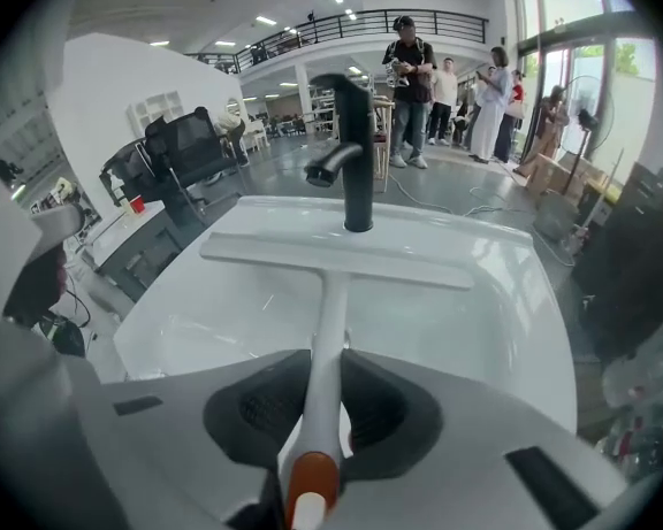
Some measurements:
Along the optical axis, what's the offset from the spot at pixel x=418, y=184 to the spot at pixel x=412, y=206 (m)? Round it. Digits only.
-0.3

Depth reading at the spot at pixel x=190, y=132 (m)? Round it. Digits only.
1.1

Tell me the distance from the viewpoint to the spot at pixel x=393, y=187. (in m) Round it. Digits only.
1.5

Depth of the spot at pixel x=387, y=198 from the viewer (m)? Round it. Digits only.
1.4

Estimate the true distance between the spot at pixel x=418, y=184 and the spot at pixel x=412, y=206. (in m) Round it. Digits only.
0.5

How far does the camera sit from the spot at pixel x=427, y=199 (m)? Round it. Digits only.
1.3

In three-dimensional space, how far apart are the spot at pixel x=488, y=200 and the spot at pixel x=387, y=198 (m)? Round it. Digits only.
1.0

